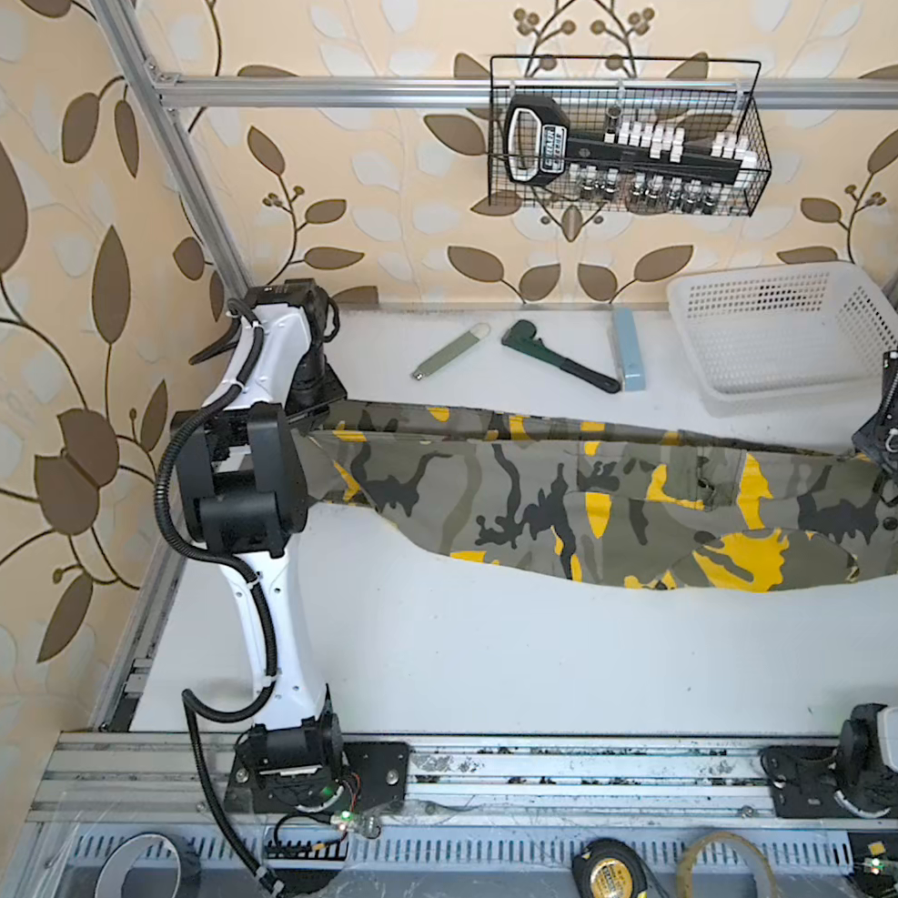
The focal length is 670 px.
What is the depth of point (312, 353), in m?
0.81
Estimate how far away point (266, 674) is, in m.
0.62
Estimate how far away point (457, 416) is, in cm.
107.1
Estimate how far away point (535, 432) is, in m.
1.06
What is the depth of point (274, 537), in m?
0.60
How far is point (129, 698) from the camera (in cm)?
83.7
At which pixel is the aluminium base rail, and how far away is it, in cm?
(76, 782), 76.5 cm
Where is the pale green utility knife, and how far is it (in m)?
(449, 352), 1.164 m
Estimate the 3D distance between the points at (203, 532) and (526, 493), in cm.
46.3
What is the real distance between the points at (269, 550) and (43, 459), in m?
0.36
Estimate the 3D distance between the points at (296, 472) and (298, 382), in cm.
23.2
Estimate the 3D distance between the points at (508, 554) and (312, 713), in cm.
34.0
